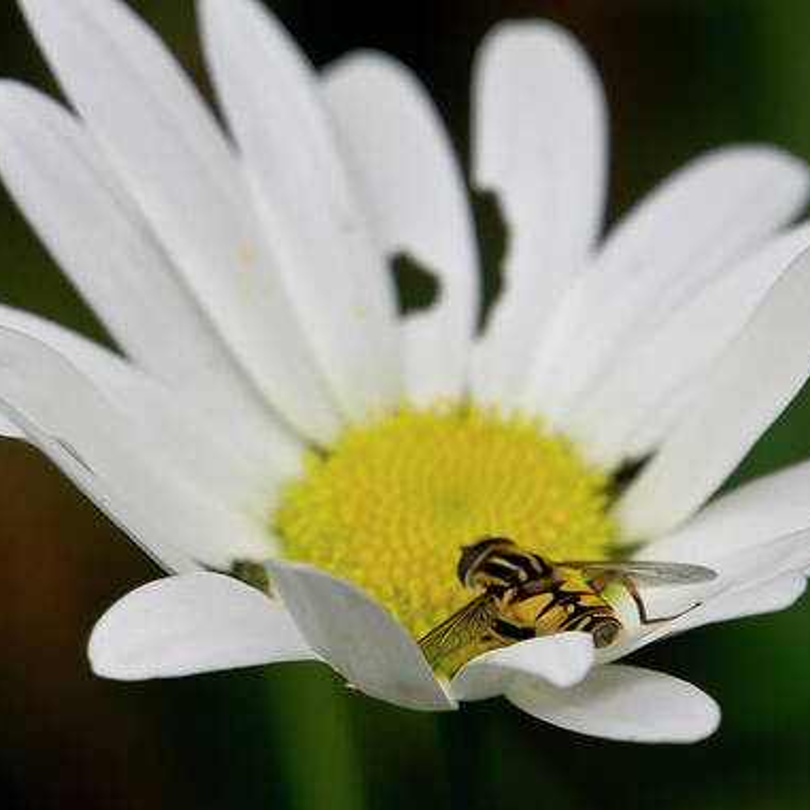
The hoverfly seen at <543, 598> lies at a distance from the pollen disc seen at <441, 504> of about 2 cm.
Judging from the image, the pollen disc is about 2 cm long.
